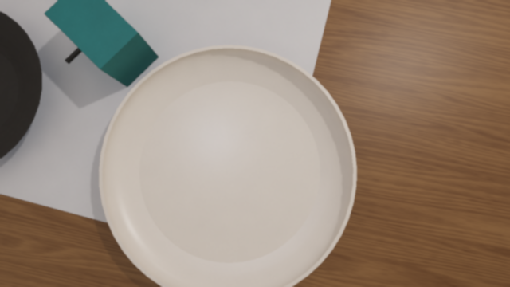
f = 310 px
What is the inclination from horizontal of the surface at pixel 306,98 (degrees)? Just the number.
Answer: 27
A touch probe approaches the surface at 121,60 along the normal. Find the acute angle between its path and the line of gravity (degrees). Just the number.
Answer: 90
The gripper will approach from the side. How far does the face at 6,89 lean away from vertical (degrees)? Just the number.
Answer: 90
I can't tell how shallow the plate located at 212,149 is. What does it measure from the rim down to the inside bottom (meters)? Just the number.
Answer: 0.024
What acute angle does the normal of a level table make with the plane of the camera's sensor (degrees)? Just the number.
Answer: 85
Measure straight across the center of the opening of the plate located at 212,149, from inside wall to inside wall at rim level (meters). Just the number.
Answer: 0.264
